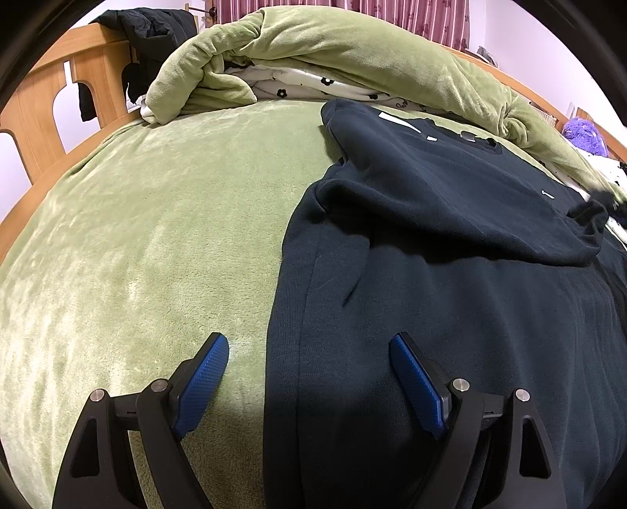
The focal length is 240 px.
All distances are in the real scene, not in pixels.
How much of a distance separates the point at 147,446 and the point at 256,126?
0.378 m

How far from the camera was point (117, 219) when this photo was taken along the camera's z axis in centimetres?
17.6

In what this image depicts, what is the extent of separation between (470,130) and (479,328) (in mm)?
503

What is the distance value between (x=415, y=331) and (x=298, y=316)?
0.190 feet

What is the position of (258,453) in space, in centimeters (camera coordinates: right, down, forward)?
(-2.1, 7.3, 7.5)

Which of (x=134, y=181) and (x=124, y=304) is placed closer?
(x=124, y=304)

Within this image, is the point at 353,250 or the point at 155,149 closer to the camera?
the point at 353,250

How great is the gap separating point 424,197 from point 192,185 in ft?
0.656

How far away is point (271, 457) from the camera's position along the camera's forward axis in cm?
7.2

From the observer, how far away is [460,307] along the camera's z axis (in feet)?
0.377

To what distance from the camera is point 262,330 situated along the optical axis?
112mm

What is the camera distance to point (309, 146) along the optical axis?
25.2cm

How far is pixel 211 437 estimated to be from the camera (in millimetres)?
78

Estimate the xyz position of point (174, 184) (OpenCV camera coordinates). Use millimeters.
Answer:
(-138, -90, 206)

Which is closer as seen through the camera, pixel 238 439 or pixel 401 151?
pixel 238 439

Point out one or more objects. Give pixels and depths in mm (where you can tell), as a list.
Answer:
- green bed cover (157, 235): 157 mm
- whole dark sweatshirt (451, 274): 130 mm
- rolled quilt (314, 59)

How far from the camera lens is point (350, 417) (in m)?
0.083

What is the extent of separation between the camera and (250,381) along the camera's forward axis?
3.77 inches
